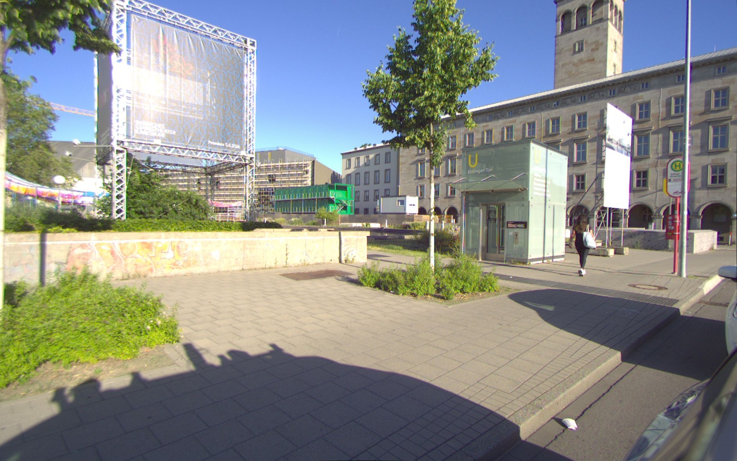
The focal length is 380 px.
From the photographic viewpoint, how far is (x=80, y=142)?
43.8 feet

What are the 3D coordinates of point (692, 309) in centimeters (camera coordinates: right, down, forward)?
(620, 150, 719)

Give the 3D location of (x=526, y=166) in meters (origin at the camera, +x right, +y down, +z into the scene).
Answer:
(5.73, -2.02, 13.36)

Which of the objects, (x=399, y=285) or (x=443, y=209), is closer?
(x=399, y=285)

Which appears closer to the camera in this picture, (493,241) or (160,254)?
(160,254)

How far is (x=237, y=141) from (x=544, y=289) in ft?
42.6

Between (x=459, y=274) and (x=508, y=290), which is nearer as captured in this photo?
(x=459, y=274)

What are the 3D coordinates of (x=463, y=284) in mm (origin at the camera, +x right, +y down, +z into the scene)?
(2012, 1132, 7634)

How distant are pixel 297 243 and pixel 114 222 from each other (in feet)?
21.8

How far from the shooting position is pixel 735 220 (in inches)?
1732

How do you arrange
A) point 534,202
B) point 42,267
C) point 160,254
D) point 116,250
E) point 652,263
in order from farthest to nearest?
1. point 652,263
2. point 534,202
3. point 160,254
4. point 116,250
5. point 42,267

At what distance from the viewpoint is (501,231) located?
14.7m

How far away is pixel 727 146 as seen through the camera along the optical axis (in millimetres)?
41901

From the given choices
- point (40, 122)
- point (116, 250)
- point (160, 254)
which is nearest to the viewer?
point (116, 250)

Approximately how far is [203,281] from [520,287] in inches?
267

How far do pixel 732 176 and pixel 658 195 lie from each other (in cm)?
671

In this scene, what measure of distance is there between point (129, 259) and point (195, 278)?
1.38 metres

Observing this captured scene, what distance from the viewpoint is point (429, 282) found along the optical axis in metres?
7.28

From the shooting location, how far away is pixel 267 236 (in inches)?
391

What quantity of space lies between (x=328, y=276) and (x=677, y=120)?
177 feet

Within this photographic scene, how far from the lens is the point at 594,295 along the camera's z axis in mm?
7605

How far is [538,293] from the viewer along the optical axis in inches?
304

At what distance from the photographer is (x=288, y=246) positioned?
10.3 meters
